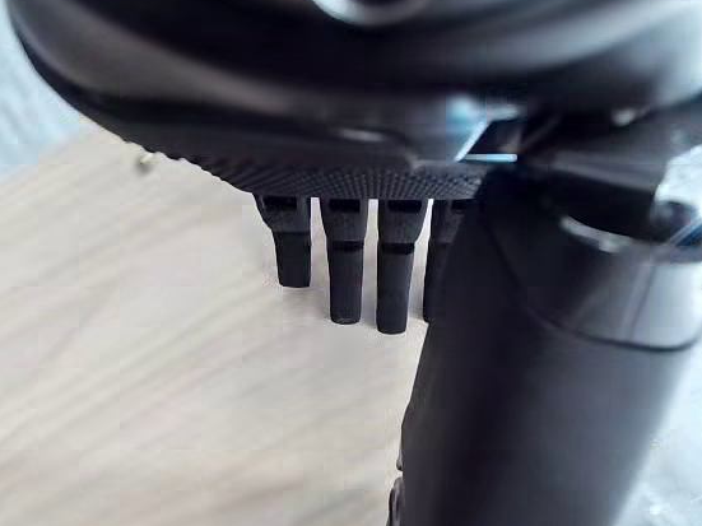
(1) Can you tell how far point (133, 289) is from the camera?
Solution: 16.3 cm.
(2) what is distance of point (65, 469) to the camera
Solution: 16.5 cm.
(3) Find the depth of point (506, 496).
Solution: 4.7 cm.
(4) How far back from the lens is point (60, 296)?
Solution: 16.4 cm.
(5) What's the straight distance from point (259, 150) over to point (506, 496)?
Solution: 5.8 cm.
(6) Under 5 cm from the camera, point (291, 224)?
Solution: No.
